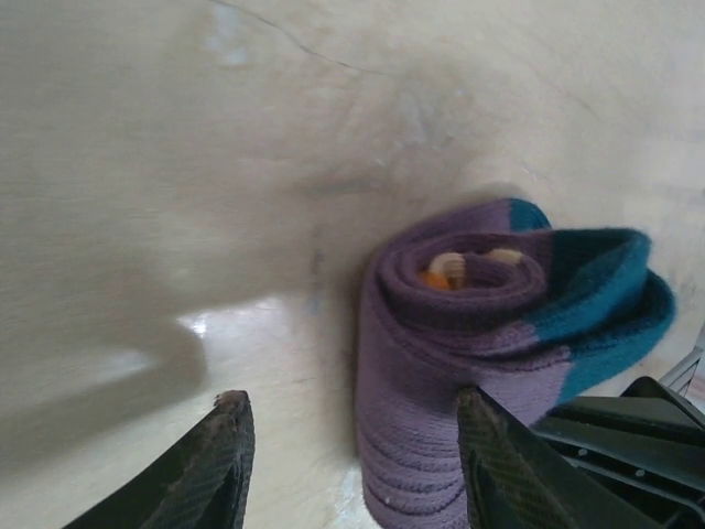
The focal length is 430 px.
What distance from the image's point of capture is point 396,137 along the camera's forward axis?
4.54 inches

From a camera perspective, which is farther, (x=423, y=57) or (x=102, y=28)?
(x=423, y=57)

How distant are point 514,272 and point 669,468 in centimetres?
7.6

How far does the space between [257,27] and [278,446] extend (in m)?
0.109

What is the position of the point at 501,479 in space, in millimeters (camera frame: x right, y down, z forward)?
(25, 36, 70)

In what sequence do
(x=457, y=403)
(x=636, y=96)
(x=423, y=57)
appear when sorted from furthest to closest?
(x=636, y=96) → (x=423, y=57) → (x=457, y=403)

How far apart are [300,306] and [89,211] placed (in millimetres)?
54

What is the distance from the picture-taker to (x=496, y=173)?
0.148 meters

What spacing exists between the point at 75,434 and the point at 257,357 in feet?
0.136

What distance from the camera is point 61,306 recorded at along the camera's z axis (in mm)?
79

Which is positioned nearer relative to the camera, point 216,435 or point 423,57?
point 216,435

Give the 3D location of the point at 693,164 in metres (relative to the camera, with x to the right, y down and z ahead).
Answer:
(0.225, -0.063, 0.277)

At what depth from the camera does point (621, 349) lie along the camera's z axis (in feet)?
0.318

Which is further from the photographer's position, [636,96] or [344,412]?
[636,96]

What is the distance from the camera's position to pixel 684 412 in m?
0.151

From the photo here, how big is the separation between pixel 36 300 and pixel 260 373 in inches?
2.12

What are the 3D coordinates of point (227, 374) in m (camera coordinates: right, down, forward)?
(-0.030, 0.028, 0.106)

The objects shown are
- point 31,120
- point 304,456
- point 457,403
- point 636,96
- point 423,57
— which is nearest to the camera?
point 31,120

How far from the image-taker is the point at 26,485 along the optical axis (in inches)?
3.36

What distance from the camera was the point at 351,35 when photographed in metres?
0.097

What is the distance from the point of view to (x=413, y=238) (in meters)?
0.128

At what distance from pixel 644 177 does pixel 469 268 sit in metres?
0.177

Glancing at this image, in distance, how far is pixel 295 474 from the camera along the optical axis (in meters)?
0.134
